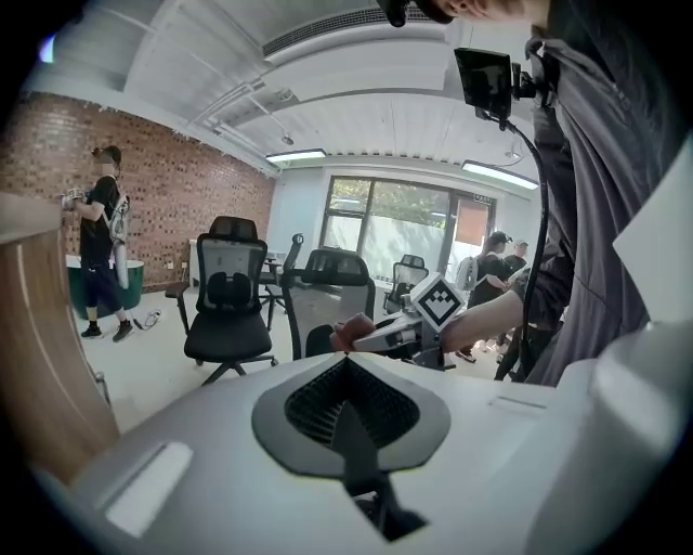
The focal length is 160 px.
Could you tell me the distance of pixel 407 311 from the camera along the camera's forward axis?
26.7cm

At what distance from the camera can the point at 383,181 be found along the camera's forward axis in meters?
3.209

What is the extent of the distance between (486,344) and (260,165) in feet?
17.961

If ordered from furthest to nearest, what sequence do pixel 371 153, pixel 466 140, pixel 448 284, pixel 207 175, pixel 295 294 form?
pixel 371 153, pixel 207 175, pixel 466 140, pixel 295 294, pixel 448 284

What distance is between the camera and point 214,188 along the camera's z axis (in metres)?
2.275

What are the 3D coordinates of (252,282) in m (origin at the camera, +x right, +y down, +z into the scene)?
(-0.709, 0.064, 1.151)

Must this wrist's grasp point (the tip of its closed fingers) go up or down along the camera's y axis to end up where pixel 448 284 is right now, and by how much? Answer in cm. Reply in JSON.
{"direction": "up", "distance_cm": 3.7}

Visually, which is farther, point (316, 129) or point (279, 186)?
point (279, 186)

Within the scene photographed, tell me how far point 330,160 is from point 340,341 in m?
3.808

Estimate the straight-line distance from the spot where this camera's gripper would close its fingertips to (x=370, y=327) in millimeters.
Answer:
173

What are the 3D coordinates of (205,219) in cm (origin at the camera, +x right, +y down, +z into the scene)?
(-247.3, -96.0, 227.7)

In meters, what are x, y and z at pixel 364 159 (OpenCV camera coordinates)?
(0.372, -2.285, 2.876)

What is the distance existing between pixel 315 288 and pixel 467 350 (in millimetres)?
2277

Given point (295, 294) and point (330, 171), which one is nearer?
point (295, 294)

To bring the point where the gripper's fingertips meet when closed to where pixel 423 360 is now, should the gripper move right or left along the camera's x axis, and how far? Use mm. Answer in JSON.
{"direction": "right", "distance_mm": 118}

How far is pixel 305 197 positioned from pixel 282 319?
2.748m

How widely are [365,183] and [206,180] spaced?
3128mm

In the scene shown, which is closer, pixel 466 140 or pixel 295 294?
pixel 295 294

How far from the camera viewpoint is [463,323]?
9.04 inches

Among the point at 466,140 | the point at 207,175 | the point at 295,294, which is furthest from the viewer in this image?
the point at 207,175

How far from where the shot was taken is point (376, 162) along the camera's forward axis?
2.811 meters

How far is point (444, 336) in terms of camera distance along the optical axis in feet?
0.758

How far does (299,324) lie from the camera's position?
2.298 feet

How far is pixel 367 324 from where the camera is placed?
0.274 m

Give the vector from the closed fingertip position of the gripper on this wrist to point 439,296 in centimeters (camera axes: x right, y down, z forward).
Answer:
(13.0, -2.0, 11.1)

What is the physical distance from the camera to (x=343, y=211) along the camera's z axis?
138.87 inches

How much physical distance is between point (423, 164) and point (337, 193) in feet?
6.379
